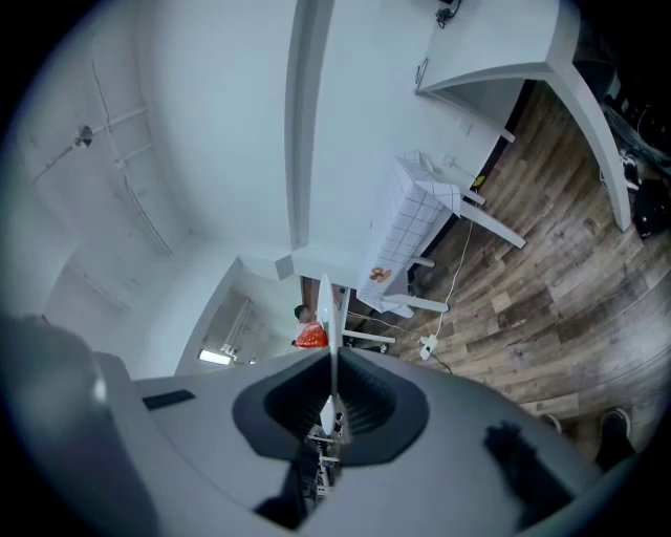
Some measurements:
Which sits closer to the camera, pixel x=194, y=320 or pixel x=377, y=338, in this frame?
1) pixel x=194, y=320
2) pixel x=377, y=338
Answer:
1
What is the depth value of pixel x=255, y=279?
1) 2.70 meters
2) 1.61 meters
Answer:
1
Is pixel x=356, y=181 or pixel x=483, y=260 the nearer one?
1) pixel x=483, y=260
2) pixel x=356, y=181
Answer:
1
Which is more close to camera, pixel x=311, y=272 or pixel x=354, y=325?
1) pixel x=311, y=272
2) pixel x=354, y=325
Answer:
1
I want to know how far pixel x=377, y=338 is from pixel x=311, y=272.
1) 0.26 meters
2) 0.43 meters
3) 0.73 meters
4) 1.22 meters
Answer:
4
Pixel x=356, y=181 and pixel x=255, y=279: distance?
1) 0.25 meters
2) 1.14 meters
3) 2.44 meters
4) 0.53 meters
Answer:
3
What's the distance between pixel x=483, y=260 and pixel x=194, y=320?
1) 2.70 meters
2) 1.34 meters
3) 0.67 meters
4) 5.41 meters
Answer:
1
